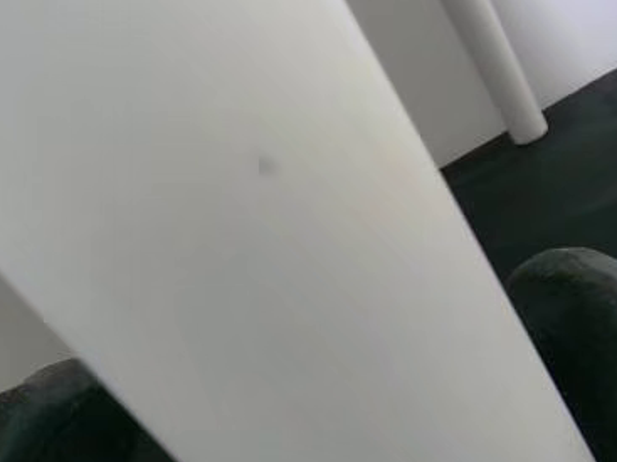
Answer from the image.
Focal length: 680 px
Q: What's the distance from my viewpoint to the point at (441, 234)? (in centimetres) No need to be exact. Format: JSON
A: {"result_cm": 6}
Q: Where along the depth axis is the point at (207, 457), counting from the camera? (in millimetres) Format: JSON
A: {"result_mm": 60}
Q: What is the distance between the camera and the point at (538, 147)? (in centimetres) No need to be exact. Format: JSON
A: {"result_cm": 59}
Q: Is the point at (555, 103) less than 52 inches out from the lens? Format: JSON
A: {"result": true}
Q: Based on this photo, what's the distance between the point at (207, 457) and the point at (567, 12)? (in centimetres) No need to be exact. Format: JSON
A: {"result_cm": 60}
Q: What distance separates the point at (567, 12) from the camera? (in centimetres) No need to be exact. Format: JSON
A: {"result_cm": 58}
